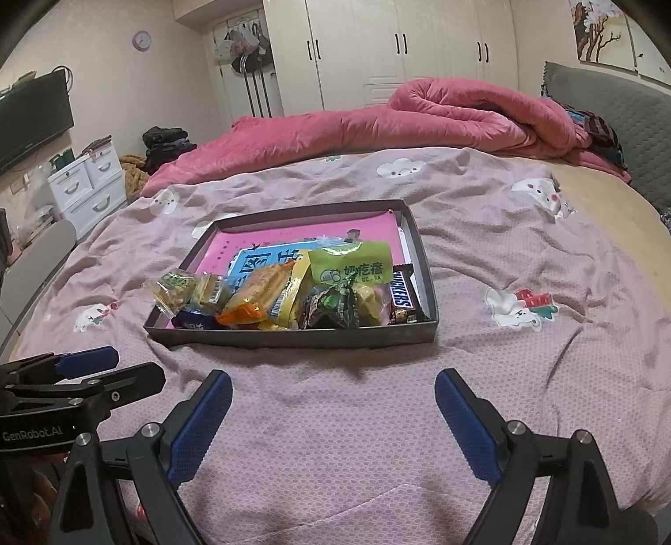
When you look at this photo, can you tell me which of the two, the spot at pixel 110,386 or the spot at pixel 253,221, is positioned farther away from the camera that took it?
=> The spot at pixel 253,221.
Tell me how far it is between the spot at pixel 110,386 and the spot at pixel 429,393. Answer in cm.
=> About 20.9 cm.
From the camera's viewpoint, is the spot at pixel 472,501 closer in than the spot at pixel 218,293? Write 1 for yes and 0 for no.
=> 1
Which one is closer to the lens, the spot at pixel 429,393 or the spot at pixel 457,227, in this image?
=> The spot at pixel 429,393.
Tell me how far into the scene the spot at pixel 452,220 sits, measured from the camera. Answer in cm.
=> About 32.6 cm.
I want to know how far the spot at pixel 452,220 is from the spot at pixel 253,221. Answer in cm.
=> About 29.1 cm.
